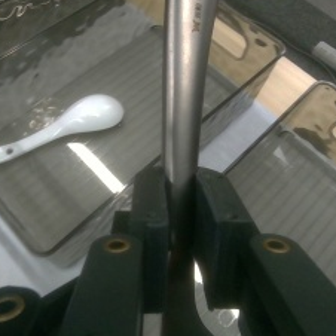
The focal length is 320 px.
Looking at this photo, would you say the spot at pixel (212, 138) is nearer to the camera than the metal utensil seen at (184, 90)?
No.

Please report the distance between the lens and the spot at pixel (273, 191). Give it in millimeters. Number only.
312

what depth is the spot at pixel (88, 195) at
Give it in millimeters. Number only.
288

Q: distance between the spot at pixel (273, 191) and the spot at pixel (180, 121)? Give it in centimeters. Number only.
24

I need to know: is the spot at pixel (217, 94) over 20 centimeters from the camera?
Yes.

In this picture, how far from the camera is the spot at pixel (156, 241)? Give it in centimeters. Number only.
7

